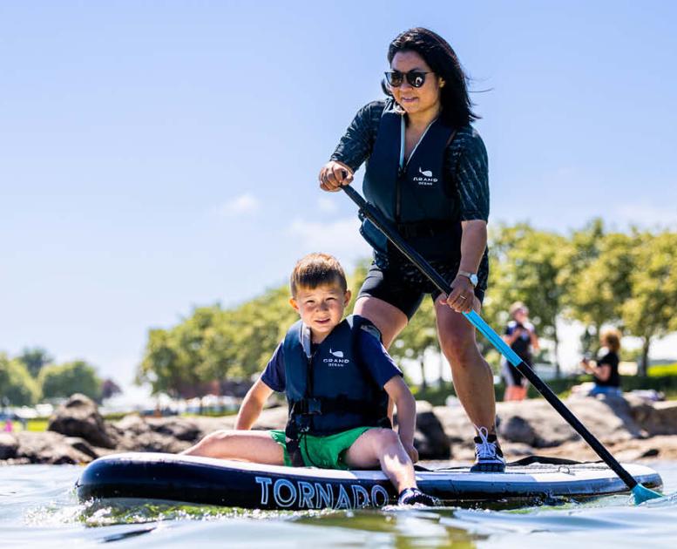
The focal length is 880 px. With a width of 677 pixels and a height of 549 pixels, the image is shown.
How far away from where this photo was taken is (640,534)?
11.2ft

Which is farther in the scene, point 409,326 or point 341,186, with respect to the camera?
point 409,326

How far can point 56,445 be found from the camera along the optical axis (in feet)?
37.3

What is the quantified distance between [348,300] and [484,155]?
127 cm

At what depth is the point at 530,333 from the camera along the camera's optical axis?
13.5m

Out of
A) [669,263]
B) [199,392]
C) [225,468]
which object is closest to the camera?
[225,468]

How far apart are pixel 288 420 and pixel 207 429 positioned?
9.54 metres

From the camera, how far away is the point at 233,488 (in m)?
3.88

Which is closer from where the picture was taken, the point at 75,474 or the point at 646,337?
the point at 75,474

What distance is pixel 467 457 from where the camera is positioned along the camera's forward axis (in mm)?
12664

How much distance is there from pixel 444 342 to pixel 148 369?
72.4 meters

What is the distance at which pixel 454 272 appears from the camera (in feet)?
17.1

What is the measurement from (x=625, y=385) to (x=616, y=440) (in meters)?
25.9

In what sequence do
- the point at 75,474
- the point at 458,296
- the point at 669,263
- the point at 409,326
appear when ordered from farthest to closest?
the point at 409,326 → the point at 669,263 → the point at 75,474 → the point at 458,296

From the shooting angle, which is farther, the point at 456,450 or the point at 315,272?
the point at 456,450

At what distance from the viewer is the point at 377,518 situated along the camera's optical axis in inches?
141

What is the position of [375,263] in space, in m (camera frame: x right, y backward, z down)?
(0.23, -5.46, -0.07)

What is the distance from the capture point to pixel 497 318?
132ft

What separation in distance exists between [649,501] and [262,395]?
2.16 metres

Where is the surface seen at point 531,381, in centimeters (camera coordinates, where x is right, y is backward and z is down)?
(109, -496, 60)

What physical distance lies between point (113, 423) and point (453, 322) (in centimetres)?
972

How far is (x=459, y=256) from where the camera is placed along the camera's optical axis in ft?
17.0

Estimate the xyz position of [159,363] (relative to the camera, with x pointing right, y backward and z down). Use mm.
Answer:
(-14958, -73688, 7443)
